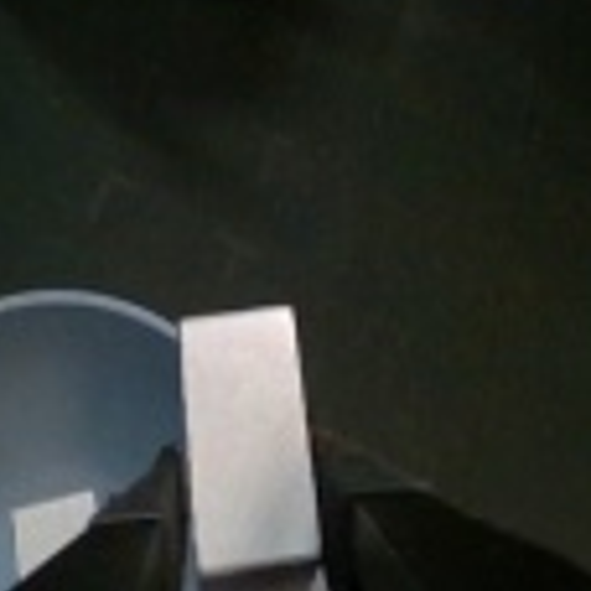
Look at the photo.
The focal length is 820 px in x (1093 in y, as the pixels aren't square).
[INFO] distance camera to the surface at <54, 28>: 30.8 cm.
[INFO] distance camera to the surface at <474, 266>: 31.3 cm.
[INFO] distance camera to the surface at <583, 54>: 37.4 cm.
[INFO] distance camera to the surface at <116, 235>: 28.0 cm.
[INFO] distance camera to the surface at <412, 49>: 35.0 cm.
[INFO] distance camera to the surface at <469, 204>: 32.4 cm.
